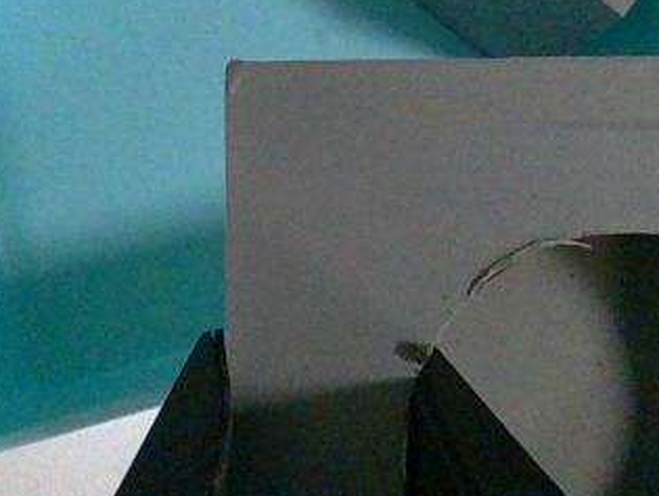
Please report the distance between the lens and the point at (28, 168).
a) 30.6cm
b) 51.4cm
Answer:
a)
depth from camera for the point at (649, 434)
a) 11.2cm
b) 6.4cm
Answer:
a)
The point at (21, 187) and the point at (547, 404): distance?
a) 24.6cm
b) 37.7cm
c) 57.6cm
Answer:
a)
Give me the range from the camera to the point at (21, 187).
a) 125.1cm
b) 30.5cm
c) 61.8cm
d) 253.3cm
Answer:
b)
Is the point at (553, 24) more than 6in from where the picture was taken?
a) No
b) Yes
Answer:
b)
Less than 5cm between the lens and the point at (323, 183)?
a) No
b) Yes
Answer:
a)
